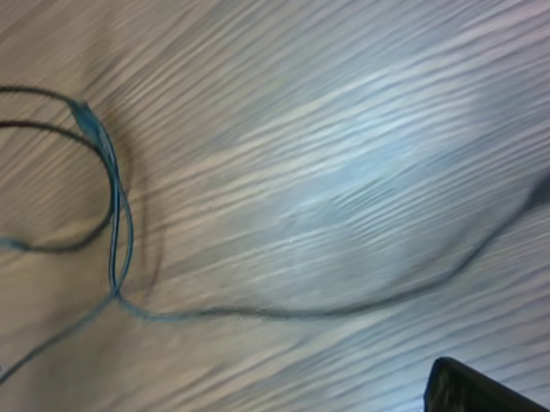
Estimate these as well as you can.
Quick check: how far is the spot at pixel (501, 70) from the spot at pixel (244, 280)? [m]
About 0.230 metres

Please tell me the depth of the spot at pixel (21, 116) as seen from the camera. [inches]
About 16.4 inches

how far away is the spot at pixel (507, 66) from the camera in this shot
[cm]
About 31.7 centimetres

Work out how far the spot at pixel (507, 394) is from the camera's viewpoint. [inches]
About 3.1 inches

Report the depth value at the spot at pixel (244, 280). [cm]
About 36.2 centimetres

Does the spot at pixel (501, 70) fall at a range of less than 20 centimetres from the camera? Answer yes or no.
No

